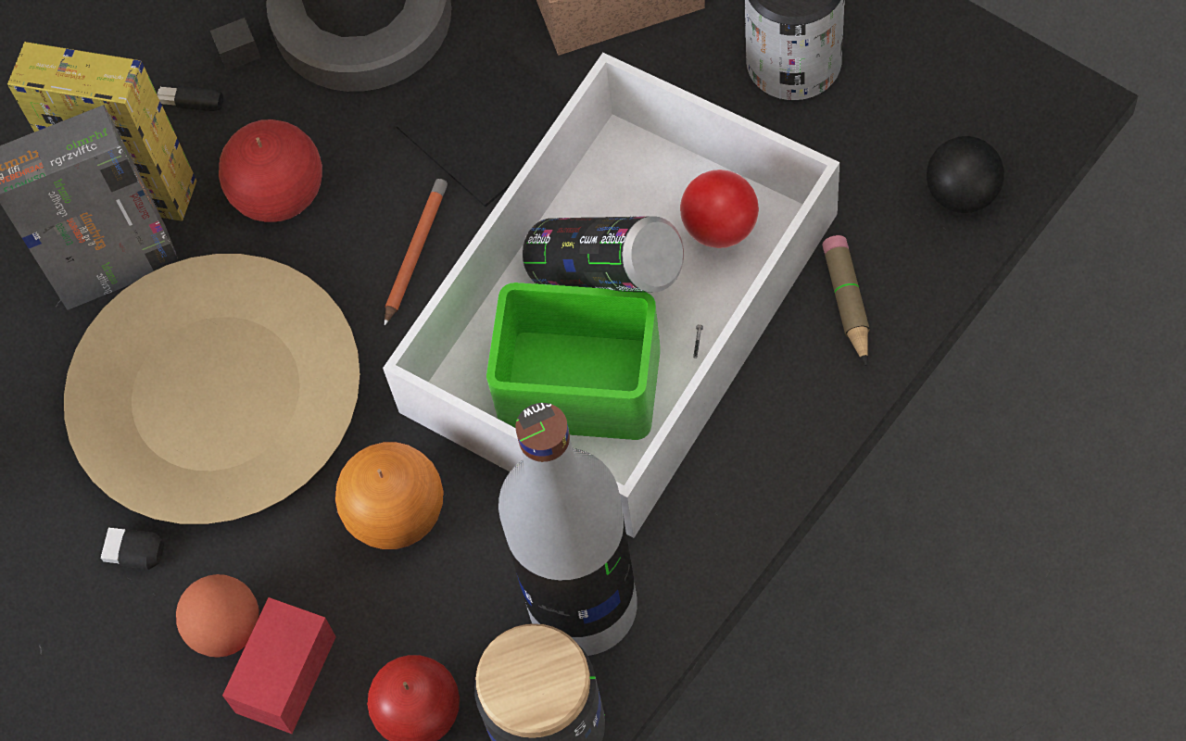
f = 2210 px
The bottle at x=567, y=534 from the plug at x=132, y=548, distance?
I'd say 0.38 m.
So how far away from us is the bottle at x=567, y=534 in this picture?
The camera is 1.34 m from the bottle at x=567, y=534.
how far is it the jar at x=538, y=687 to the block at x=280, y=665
approx 0.20 m
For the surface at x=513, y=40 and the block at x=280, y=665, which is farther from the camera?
Farther: the surface at x=513, y=40
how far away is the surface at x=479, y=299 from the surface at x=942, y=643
About 0.74 m.
